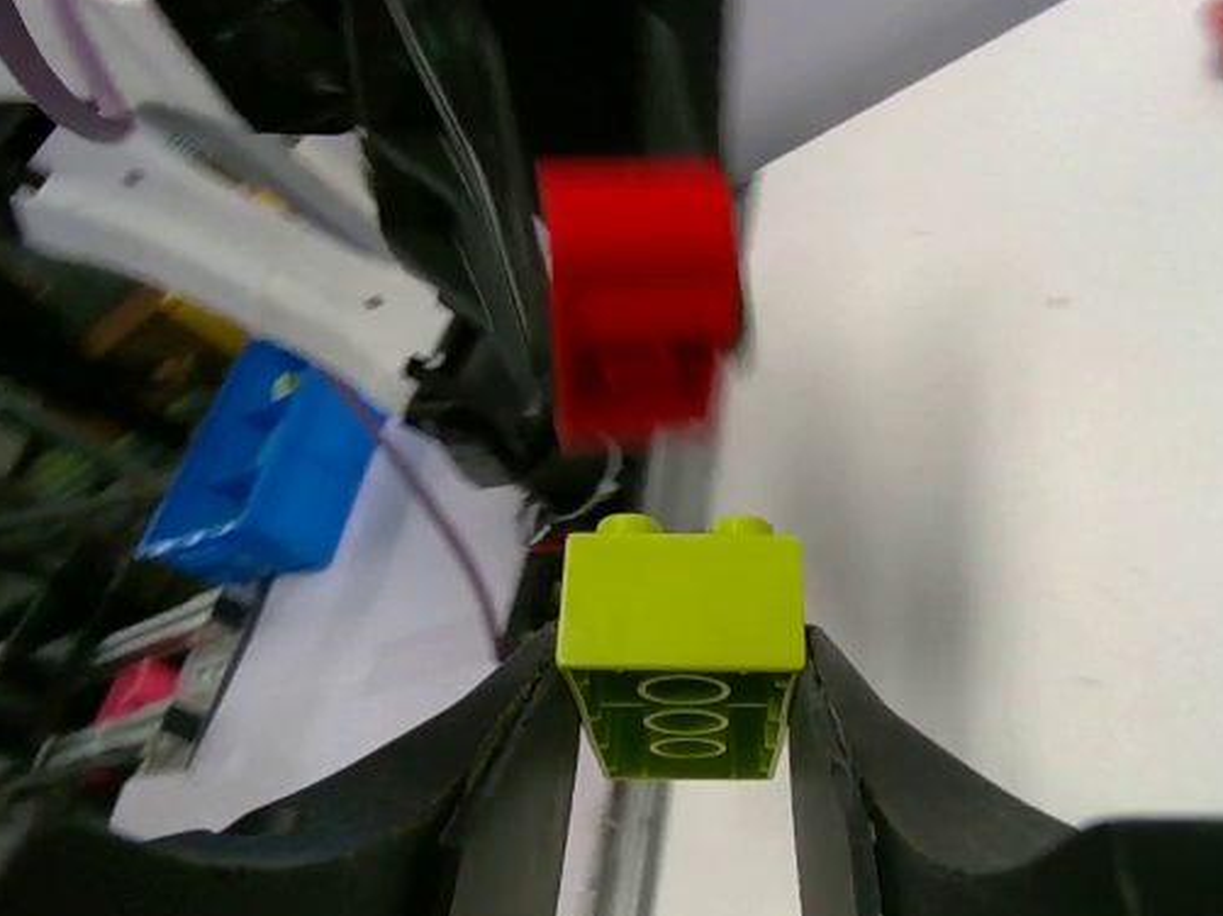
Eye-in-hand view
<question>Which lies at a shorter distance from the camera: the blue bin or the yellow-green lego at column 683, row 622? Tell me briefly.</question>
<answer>Closer: the yellow-green lego</answer>
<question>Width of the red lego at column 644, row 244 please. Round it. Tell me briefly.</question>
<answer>I'd estimate 3 cm.</answer>
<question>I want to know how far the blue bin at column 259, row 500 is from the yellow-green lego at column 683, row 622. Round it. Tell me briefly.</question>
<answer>About 76 cm, straight-line.</answer>
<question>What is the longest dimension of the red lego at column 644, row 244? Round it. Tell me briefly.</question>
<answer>close to 5 cm</answer>
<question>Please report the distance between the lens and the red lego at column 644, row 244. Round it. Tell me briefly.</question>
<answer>Looks like 16 cm.</answer>
